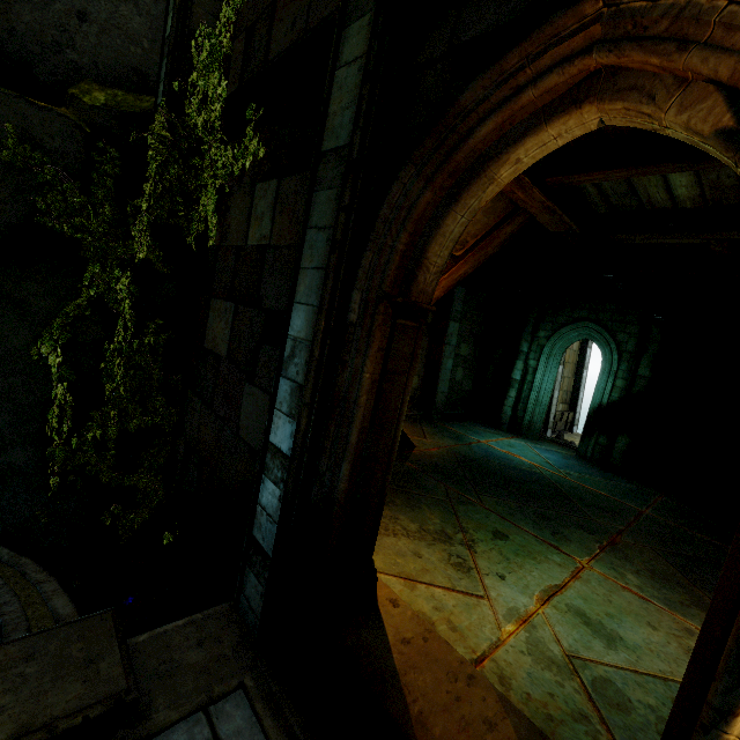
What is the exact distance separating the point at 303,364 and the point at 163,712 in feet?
9.11

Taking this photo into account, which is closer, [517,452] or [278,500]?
[278,500]

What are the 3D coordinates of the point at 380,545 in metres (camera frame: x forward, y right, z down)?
(5.04, 0.15, 2.39)

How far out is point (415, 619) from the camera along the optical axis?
304 cm

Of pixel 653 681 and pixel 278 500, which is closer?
pixel 278 500

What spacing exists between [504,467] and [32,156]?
1112 cm

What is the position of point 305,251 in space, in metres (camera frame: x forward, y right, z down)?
(3.24, -0.56, -1.04)

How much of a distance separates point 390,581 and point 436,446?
5.84 m

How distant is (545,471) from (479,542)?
205 inches

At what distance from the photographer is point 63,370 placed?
5094 mm

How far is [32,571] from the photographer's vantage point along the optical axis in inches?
168

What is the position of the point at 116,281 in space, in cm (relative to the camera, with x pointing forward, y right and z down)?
(607, -417, -145)

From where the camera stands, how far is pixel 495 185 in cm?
252

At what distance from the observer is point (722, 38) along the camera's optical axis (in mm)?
1489

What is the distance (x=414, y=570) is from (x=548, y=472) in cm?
667

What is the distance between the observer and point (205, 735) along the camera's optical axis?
268cm

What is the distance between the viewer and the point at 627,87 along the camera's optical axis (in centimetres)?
184

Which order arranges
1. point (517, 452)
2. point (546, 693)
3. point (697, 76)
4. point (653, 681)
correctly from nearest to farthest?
point (697, 76), point (546, 693), point (653, 681), point (517, 452)

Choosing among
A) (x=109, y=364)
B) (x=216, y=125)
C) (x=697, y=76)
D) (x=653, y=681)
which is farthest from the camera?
(x=109, y=364)

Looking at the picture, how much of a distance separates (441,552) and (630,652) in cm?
224

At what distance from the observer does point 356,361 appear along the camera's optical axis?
2934 millimetres

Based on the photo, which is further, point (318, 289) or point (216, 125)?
point (216, 125)

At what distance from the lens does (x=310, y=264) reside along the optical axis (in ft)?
10.4
